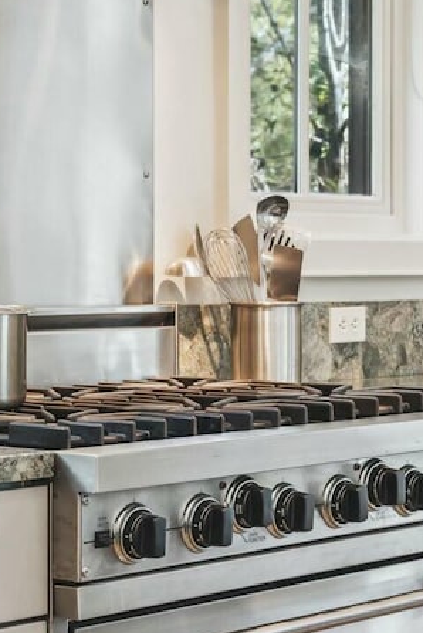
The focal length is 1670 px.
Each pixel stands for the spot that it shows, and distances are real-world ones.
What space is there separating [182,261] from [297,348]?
0.86 ft

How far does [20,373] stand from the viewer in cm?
233

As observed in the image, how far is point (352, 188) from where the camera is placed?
3.66 metres

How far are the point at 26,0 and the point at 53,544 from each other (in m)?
1.14

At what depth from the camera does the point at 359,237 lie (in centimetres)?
349

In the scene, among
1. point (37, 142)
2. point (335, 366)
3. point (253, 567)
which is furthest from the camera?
point (335, 366)

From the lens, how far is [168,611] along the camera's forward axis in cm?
209

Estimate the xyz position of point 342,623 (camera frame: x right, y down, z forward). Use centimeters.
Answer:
(18, 42, 232)

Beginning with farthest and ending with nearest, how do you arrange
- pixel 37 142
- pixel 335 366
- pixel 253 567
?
pixel 335 366, pixel 37 142, pixel 253 567

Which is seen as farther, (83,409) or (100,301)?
(100,301)

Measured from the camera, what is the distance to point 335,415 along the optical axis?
244cm

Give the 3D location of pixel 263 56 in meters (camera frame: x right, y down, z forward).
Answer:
(0.11, -0.54, 3.45)

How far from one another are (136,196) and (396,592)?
35.7 inches

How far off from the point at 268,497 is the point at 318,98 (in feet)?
5.22

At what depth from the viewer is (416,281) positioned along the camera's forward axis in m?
3.62

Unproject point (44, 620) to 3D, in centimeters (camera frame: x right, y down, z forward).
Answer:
(-20, 36, 198)

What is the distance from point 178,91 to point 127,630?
4.36 ft

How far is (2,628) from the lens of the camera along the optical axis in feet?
6.35

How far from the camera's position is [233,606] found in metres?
2.17

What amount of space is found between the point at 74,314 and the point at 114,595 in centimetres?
89

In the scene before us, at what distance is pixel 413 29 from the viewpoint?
12.1ft

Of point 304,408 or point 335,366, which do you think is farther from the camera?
point 335,366

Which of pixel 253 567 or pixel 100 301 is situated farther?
pixel 100 301
